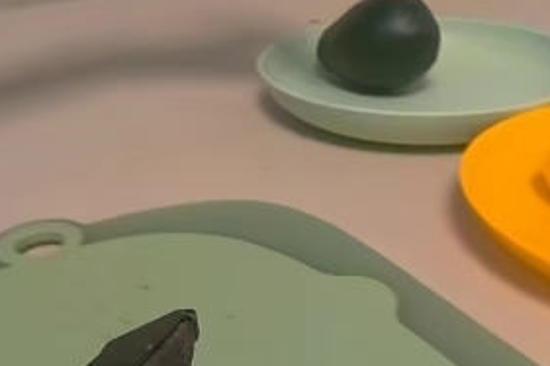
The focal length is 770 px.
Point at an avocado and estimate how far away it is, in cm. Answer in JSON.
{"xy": [378, 47], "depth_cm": 38.8}
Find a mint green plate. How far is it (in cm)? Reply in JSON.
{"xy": [496, 71], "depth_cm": 45.3}
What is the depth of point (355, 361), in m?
0.236
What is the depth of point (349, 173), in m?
0.351
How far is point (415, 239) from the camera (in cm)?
30.1
